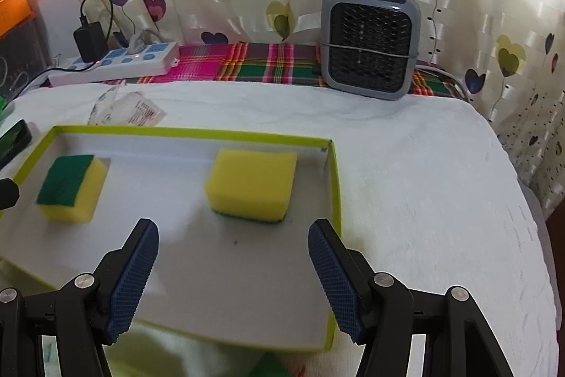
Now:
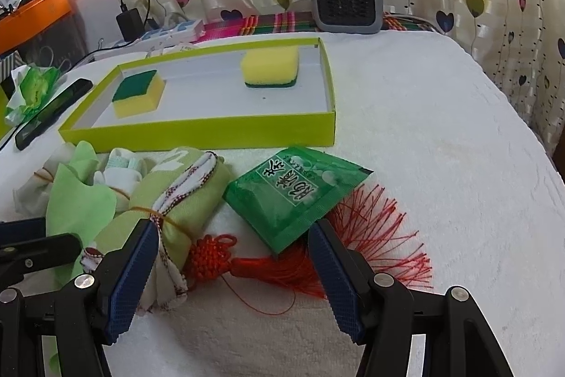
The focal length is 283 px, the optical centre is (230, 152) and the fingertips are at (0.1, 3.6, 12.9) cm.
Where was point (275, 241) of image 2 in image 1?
out of view
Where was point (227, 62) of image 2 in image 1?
[193, 149]
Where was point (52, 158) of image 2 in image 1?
out of view
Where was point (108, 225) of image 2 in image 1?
out of view
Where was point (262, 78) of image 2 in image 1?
[237, 207]
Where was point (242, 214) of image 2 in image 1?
out of view
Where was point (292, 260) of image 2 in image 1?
out of view
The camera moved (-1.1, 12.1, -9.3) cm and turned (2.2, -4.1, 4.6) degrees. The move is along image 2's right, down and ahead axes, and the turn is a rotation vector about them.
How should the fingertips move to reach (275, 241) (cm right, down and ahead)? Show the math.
Match in image 1: out of view, so can't triangulate
Depth ≈ 14.7 cm
Right of the camera ≈ 2.4 cm
Down from the camera ≈ 4.8 cm
From the fingertips = (right, down, depth) − fingertips = (2.4, 4.8, 14.7) − (0.1, 3.6, 12.9) = (2.3, 1.2, 1.8) cm
Is that point where the fingertips would close? maybe
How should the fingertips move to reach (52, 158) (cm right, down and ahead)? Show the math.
Match in image 1: out of view, so can't triangulate
Depth ≈ 23.9 cm
Right of the camera ≈ -17.6 cm
Down from the camera ≈ 0.6 cm
From the fingertips = (right, down, depth) − fingertips = (-17.6, 0.6, 23.9) − (0.1, 3.6, 12.9) = (-17.7, -3.0, 11.0) cm
Is that point where the fingertips would close? no
